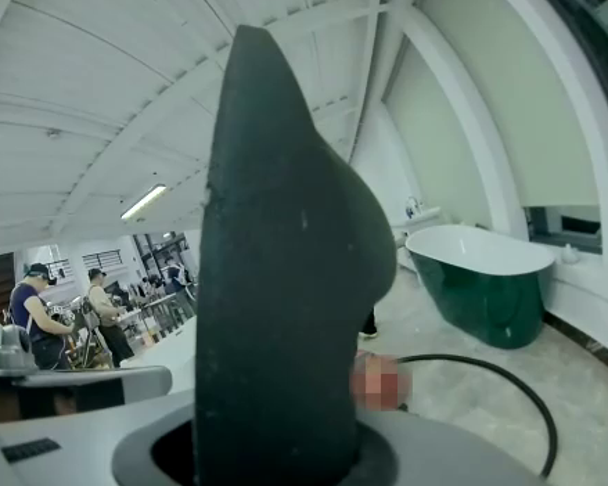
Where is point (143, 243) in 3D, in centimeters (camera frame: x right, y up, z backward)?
(-425.4, 13.8, -458.2)

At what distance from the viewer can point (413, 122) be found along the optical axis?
250.3 centimetres

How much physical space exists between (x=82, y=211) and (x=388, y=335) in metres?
4.735

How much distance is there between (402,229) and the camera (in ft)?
8.512

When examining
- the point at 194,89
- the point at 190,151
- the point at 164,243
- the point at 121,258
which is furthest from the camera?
the point at 164,243

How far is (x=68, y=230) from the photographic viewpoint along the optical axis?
2407 millimetres

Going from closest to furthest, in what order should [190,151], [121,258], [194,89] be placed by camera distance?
[194,89], [190,151], [121,258]

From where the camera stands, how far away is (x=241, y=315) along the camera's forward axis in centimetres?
5.7

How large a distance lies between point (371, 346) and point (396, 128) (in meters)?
3.028

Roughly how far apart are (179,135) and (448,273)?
10.765 ft

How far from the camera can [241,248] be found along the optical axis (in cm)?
6.1

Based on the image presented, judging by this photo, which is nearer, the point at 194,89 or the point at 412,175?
the point at 194,89

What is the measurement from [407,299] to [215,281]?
8.108 feet

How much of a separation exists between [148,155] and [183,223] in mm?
2736

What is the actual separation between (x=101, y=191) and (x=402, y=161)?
4.666 metres

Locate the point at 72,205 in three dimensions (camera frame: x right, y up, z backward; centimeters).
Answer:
(-334.5, 74.0, -197.3)

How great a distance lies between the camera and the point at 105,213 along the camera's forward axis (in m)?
2.903

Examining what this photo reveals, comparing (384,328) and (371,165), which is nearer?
(384,328)

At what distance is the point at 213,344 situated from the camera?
53 millimetres

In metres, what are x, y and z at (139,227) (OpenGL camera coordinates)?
(-3.730, 0.485, -3.901)

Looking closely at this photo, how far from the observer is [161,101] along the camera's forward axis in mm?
1645

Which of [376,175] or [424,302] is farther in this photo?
[376,175]

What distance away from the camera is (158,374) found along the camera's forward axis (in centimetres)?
11.0
